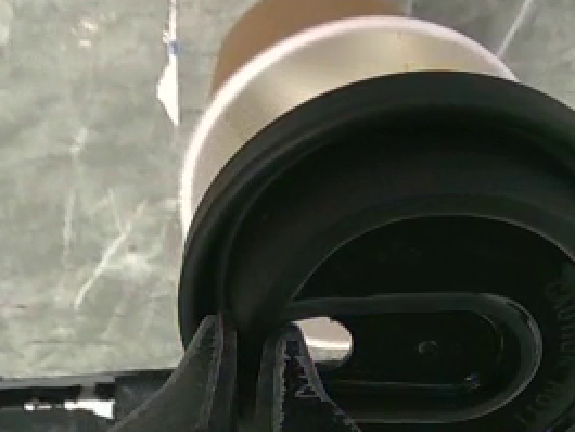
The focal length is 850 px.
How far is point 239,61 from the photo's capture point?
23.1cm

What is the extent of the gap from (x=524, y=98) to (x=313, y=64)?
57mm

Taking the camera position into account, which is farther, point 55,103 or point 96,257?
point 96,257

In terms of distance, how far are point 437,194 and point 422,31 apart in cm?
7.0

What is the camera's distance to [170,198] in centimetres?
30.0

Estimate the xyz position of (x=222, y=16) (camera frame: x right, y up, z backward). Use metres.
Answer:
(-0.021, 0.063, -0.271)

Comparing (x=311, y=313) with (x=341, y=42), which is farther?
(x=341, y=42)

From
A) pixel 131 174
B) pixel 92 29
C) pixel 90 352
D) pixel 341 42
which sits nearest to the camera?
pixel 341 42

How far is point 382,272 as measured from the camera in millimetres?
136

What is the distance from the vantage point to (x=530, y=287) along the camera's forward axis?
139mm

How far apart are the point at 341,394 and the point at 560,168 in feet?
0.177

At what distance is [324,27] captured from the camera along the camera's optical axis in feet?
0.609

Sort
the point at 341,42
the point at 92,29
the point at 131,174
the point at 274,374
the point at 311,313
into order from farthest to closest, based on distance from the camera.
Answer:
the point at 131,174
the point at 92,29
the point at 341,42
the point at 311,313
the point at 274,374

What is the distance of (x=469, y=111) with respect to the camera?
0.133m

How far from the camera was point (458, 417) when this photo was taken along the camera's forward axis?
15.2cm

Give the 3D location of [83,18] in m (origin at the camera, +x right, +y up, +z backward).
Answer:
(-0.064, 0.062, -0.267)

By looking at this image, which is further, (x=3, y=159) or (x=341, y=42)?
(x=3, y=159)

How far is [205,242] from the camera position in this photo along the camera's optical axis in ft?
0.468

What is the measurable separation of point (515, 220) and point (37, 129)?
0.194 meters

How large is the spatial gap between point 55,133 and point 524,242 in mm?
190

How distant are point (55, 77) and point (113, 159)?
0.034m

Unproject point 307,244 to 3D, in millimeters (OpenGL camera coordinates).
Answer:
(3, -4, -130)

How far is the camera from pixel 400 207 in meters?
0.128
